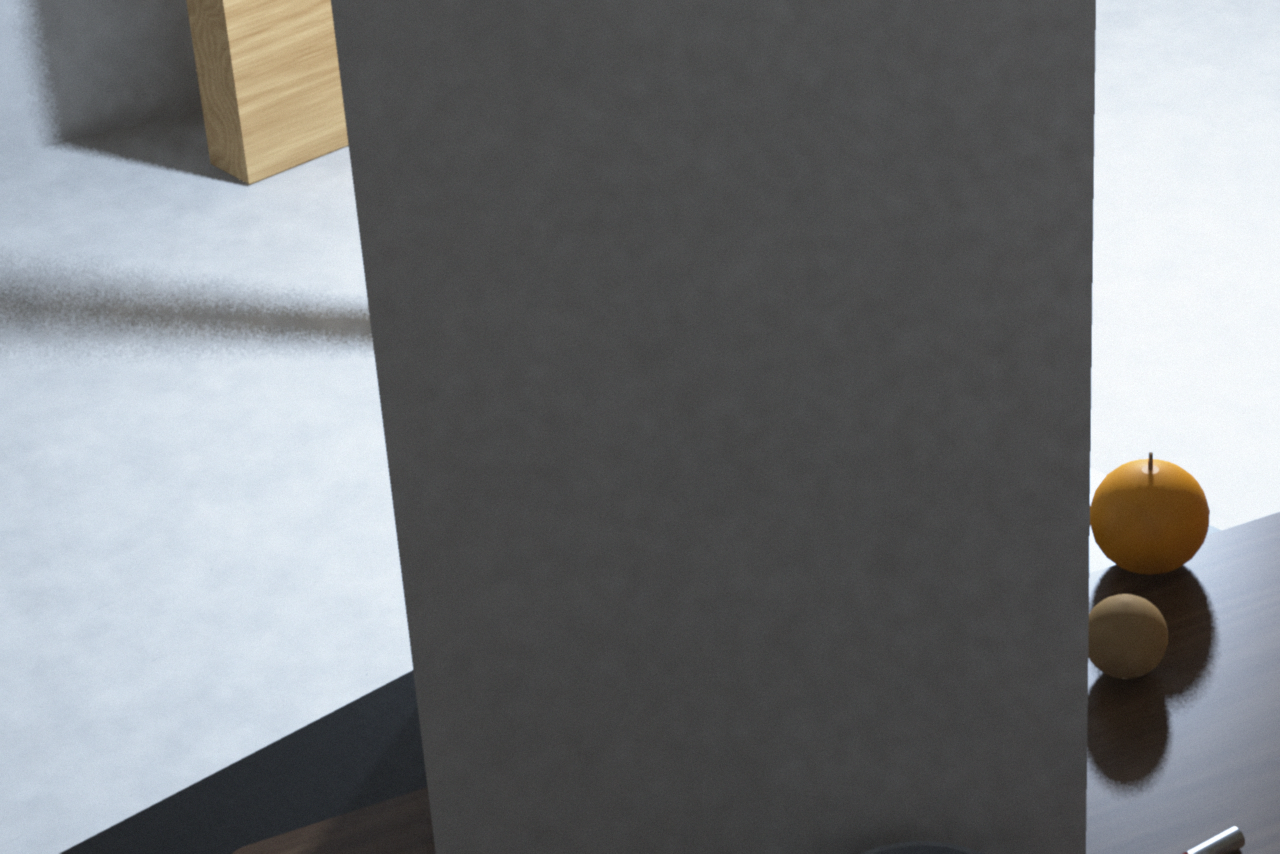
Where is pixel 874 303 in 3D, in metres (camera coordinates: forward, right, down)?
(1.175, 0.090, -0.047)

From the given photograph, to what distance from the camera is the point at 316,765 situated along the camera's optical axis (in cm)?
154.5

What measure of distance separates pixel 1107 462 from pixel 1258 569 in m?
1.339

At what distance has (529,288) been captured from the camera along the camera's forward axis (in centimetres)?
116.0

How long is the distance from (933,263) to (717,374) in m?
0.093

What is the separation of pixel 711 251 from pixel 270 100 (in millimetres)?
2509

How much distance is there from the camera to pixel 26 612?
2.865 m

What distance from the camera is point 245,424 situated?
3.143m

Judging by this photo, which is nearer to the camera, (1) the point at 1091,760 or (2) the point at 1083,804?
(2) the point at 1083,804

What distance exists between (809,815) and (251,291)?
2.183 metres

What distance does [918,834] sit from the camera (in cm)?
130.5

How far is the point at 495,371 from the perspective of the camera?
1.177 metres

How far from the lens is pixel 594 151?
113.4 cm

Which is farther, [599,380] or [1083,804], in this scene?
[1083,804]

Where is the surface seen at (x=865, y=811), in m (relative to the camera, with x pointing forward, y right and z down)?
(1.297, 0.095, 0.162)

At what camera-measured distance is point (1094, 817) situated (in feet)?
4.806
